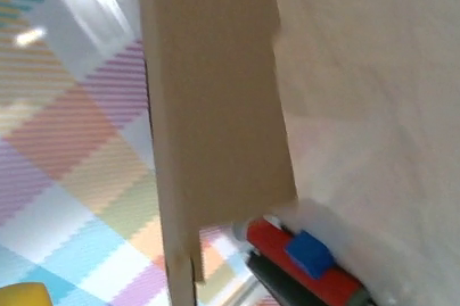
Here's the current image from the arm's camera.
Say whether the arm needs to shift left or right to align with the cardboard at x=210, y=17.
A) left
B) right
A
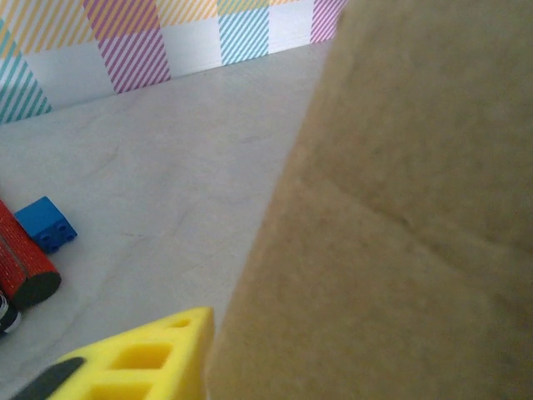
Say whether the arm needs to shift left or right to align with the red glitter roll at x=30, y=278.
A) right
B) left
B
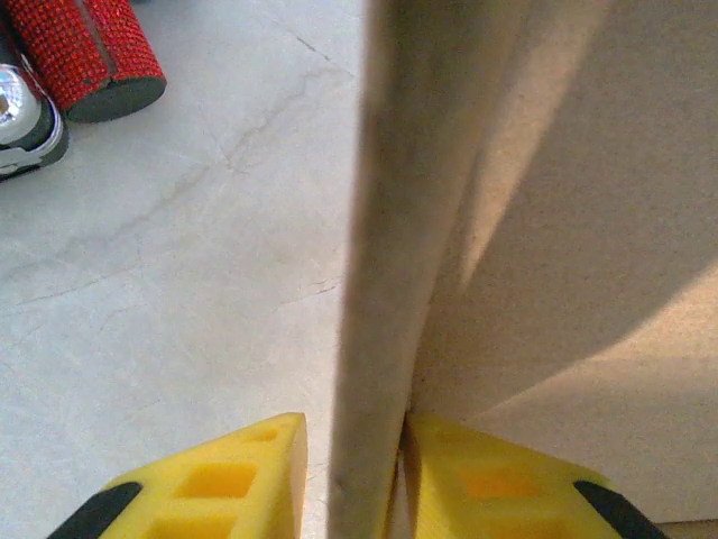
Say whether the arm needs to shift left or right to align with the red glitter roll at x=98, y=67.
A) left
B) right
A
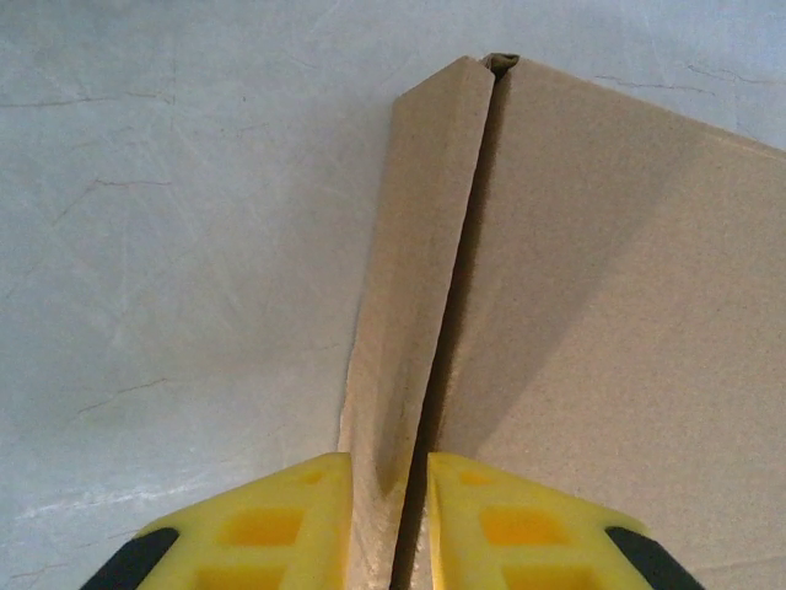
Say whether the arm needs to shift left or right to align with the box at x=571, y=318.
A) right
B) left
A
